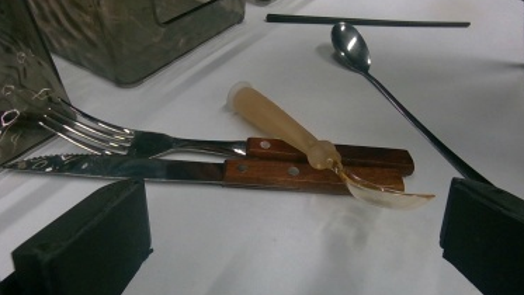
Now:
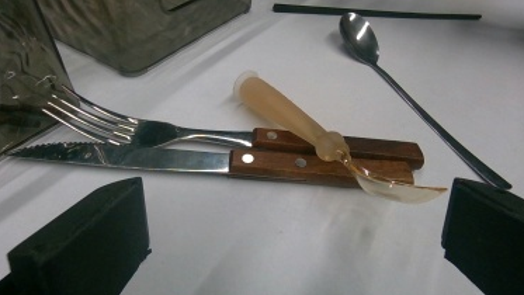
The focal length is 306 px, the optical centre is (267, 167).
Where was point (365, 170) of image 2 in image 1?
[356, 177]
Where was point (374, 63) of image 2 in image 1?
[366, 72]
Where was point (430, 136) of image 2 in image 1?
[421, 143]
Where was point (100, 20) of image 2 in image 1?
[96, 33]
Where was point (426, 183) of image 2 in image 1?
[416, 189]
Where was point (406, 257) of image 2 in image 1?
[398, 263]
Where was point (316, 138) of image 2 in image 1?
[308, 147]
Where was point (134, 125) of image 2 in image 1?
[130, 136]
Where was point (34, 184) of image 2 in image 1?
[31, 196]
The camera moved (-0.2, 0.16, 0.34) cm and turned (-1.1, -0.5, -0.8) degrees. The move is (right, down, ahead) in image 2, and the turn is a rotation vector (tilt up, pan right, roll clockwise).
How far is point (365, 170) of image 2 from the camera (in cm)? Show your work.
Match in image 1: (356, 177)
Lens distortion: small
With the camera's turn undone = (356, 177) rotated by (1.1, 0.5, 0.8) degrees = (359, 172)
Shift in x = 359 - 365 = -6 px, too small to triangulate
Depth by eye: about 16.0 cm
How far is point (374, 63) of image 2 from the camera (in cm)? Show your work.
Match in image 1: (366, 72)
Lens distortion: small
With the camera's turn undone = (366, 72) rotated by (1.1, 0.5, 0.8) degrees = (371, 67)
Shift in y = 67 - 63 = 4 px, too small to triangulate
Depth by eye: about 24.9 cm
